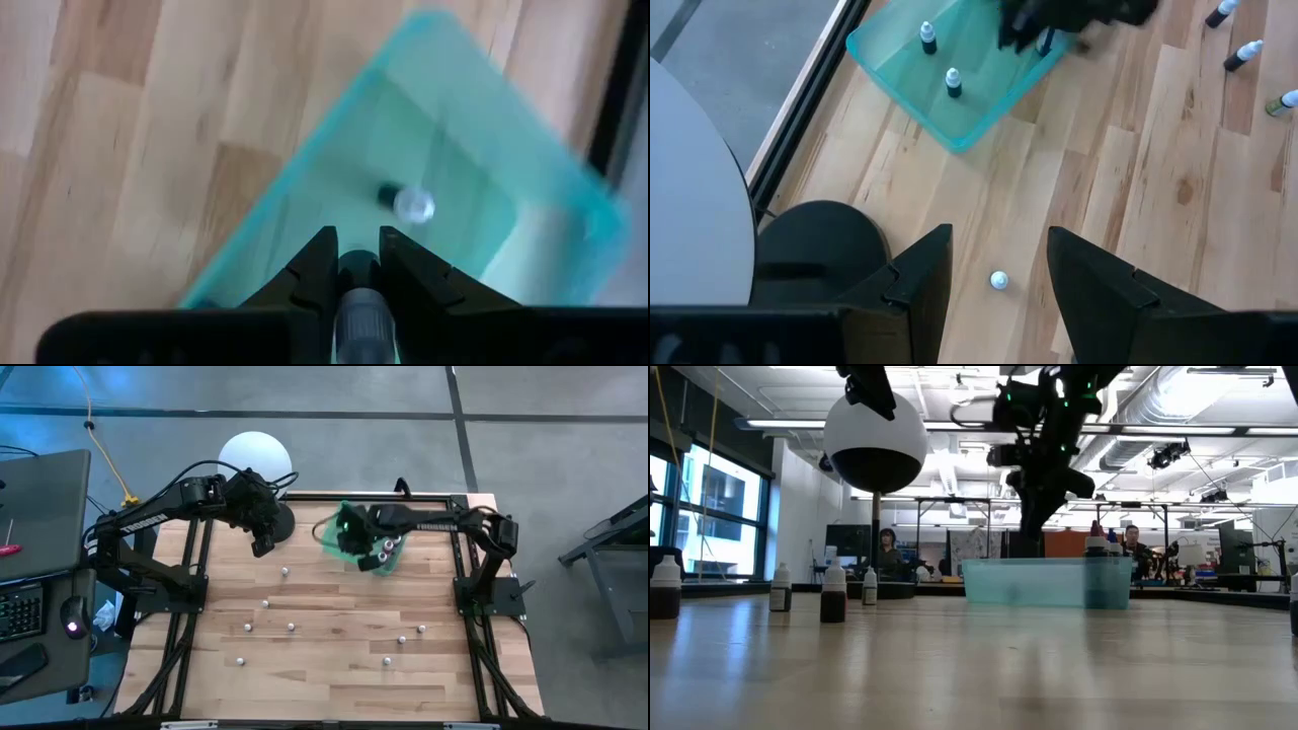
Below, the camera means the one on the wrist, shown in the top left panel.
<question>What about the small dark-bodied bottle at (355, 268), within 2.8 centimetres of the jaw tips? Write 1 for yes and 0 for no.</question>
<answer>1</answer>
